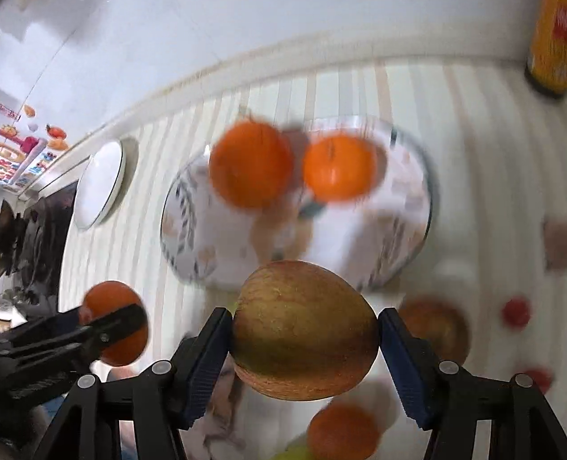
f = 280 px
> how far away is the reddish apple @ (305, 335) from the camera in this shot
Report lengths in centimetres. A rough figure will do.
around 10 cm
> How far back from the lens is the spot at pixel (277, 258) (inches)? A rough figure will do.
around 10 in
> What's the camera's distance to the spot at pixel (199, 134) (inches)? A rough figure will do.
around 14 in
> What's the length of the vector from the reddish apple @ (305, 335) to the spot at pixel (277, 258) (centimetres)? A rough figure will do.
around 15 cm
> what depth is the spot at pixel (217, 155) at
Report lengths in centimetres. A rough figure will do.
around 21 cm
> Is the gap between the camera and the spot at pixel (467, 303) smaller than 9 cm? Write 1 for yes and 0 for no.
0
